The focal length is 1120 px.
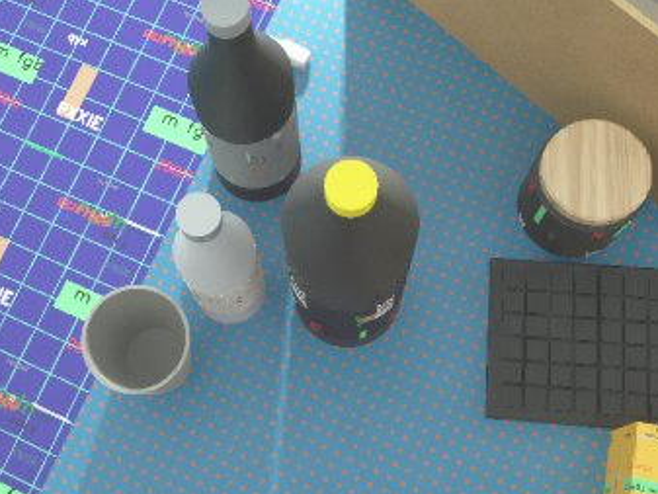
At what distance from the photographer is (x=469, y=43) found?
38.87 inches

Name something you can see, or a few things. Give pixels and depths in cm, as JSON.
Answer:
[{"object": "bottle", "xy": [217, 258], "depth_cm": 77.4}, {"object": "cup", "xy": [137, 340], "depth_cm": 93.2}]

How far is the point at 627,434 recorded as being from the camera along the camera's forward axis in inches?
33.79

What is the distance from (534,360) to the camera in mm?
915

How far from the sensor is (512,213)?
961 mm

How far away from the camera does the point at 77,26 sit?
1.943 metres
